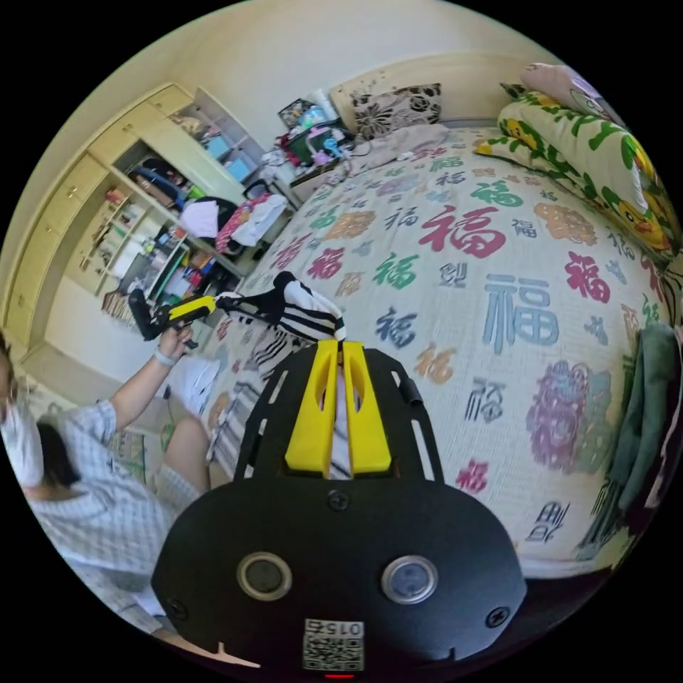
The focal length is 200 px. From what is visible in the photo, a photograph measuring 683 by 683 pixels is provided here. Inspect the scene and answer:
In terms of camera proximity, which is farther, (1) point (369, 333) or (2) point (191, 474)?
(2) point (191, 474)

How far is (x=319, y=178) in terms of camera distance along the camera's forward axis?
43.80 inches

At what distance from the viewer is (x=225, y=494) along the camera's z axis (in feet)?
0.140

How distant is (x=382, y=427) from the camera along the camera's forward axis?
70 mm

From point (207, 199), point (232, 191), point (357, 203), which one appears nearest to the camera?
point (357, 203)

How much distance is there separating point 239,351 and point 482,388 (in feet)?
2.025

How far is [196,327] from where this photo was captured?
5.810ft

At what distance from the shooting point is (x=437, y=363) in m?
0.271

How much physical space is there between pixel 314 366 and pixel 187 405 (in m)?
0.731

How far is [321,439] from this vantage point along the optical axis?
0.066 metres

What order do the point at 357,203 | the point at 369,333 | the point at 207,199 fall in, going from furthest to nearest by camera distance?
the point at 207,199
the point at 357,203
the point at 369,333

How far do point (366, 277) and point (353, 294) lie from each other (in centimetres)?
5.1

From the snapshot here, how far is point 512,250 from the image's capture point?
0.264m

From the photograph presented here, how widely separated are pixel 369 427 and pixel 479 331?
27.2 centimetres

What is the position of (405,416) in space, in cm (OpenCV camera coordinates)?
(2.4, 2.7, 7.3)

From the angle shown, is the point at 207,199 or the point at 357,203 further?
the point at 207,199

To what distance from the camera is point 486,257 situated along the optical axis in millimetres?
288

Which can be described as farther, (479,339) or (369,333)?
(369,333)

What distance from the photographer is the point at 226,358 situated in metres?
0.601

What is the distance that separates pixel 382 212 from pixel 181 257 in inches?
78.87

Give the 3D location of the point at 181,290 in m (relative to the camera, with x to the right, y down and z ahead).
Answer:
(-1.744, -0.610, 1.682)

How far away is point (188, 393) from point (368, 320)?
0.634 m

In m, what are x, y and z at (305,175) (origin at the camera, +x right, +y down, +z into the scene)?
(-0.286, -1.307, 1.175)
